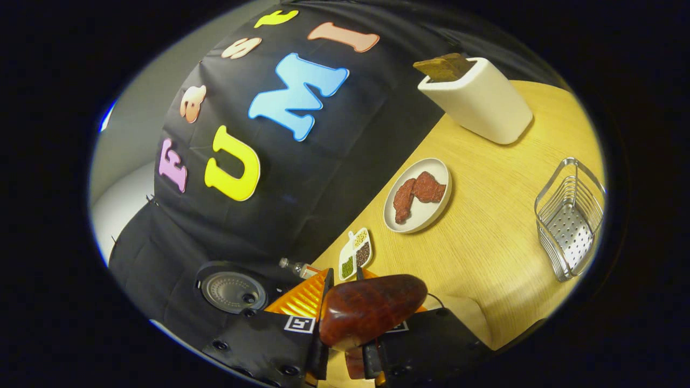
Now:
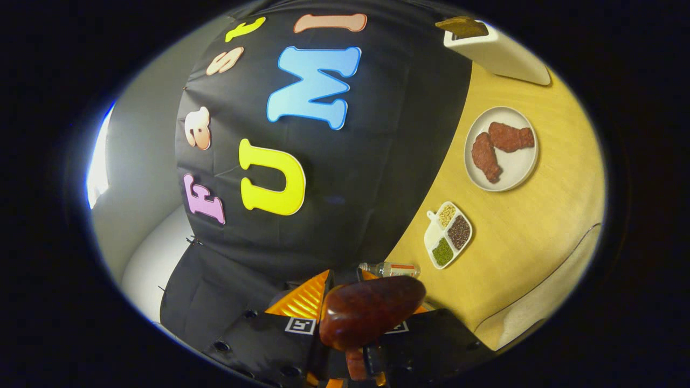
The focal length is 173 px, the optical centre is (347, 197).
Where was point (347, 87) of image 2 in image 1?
[320, 106]
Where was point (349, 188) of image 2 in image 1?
[291, 193]
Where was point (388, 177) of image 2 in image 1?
[327, 192]
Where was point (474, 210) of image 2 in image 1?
[380, 241]
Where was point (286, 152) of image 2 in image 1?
[251, 148]
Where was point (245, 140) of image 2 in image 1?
[223, 126]
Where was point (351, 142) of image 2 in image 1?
[306, 155]
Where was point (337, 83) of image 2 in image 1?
[314, 100]
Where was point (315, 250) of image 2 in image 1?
[251, 238]
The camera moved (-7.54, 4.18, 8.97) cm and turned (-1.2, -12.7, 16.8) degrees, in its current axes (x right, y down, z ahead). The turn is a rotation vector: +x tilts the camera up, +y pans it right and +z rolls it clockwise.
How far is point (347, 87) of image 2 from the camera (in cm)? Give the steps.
In image 1: (320, 106)
Lens distortion: too large to triangulate
Depth by eye ~ 42.7 cm
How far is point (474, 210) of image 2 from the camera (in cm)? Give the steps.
In image 1: (380, 241)
Lens distortion: too large to triangulate
Depth by eye ~ 31.6 cm
